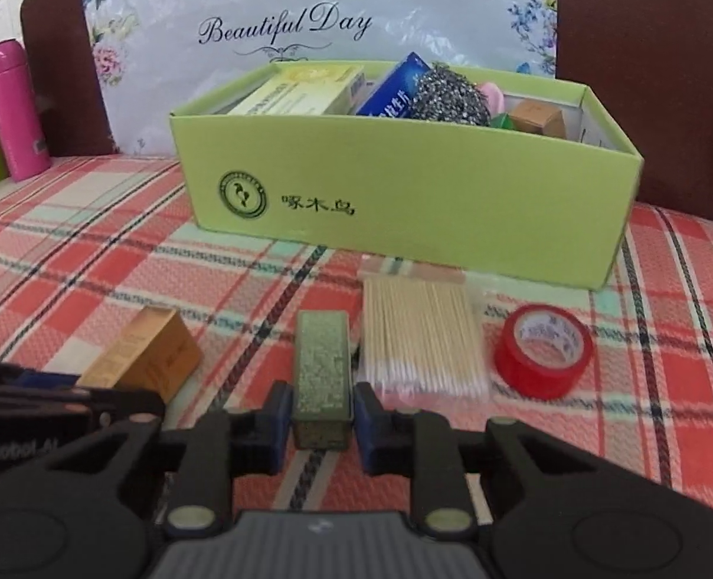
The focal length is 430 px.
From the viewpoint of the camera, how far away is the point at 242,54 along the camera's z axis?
365 millimetres

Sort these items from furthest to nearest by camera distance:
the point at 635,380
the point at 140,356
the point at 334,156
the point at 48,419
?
the point at 334,156, the point at 635,380, the point at 140,356, the point at 48,419

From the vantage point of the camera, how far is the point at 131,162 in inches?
17.06

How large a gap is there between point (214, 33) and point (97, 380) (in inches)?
13.84

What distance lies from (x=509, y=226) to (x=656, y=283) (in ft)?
0.391

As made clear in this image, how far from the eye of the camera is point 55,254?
0.284 m

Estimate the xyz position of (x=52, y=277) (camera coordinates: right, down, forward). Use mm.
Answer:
(-218, -8, 262)

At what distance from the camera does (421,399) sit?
0.185 meters

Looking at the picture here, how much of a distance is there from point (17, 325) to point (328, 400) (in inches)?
8.98

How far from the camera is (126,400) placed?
0.146 meters

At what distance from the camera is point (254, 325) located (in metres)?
0.223

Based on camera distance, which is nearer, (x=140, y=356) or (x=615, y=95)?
(x=140, y=356)

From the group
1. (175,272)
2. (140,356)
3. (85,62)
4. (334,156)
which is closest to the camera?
(140,356)

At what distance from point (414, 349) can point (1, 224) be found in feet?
1.358

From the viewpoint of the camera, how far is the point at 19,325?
223mm

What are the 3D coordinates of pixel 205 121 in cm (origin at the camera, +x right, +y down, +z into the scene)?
(-8.9, -10.2, 24.0)

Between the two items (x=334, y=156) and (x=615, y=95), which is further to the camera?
(x=615, y=95)

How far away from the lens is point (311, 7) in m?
0.324

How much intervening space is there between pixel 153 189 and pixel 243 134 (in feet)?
0.548

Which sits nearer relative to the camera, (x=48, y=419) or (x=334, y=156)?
(x=48, y=419)

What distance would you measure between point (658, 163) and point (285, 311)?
1.131ft

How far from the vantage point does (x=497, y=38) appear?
30.1cm

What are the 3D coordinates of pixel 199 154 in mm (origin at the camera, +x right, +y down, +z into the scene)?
(-99, -87, 257)
